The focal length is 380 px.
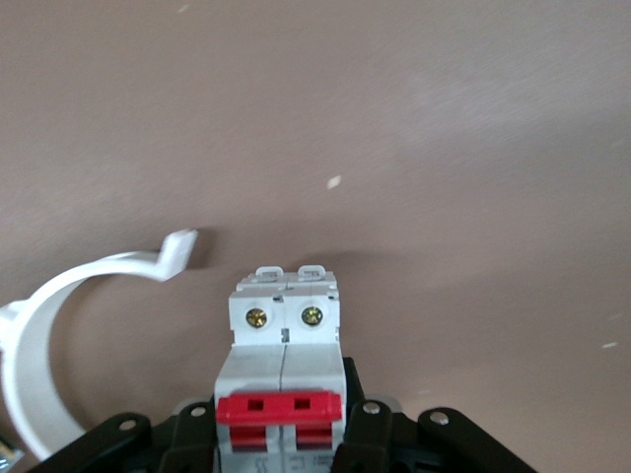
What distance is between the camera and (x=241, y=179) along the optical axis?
0.181 metres

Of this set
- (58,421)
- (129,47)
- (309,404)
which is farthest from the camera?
(58,421)

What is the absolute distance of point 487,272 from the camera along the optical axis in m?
0.184

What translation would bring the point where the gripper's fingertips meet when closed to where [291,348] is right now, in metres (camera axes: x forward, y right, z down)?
(-0.037, 0.002, -0.023)

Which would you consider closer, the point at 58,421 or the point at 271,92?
the point at 271,92

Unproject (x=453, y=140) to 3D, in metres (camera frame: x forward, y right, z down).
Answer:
(0.176, 0.062, -0.045)

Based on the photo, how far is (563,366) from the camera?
0.621 ft

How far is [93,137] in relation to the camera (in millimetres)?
181

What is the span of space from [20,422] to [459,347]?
0.217 m

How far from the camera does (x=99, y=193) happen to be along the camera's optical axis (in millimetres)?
184

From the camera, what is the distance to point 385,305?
0.188 m

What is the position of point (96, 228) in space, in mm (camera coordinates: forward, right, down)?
(187, -109, -5)

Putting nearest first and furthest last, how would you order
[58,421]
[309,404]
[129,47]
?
[309,404]
[129,47]
[58,421]

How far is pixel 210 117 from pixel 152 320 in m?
0.105

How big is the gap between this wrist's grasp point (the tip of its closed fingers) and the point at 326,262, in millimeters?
55

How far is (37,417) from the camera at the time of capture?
0.620 feet

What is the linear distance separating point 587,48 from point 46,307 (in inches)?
10.95

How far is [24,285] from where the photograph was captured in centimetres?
19.2

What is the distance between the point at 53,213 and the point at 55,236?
1.1cm

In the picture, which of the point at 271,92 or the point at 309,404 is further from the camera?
the point at 271,92

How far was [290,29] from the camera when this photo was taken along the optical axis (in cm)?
17.1

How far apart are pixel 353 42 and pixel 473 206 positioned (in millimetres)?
93

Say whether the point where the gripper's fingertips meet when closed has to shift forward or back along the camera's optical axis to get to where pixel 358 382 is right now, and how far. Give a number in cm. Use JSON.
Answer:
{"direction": "back", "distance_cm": 2.8}

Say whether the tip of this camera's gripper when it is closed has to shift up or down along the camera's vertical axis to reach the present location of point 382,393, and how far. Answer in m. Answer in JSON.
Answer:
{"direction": "down", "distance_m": 0.020}

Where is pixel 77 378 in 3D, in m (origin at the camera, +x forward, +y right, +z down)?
(0.199, -0.126, 0.074)

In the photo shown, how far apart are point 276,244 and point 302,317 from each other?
6.3 centimetres
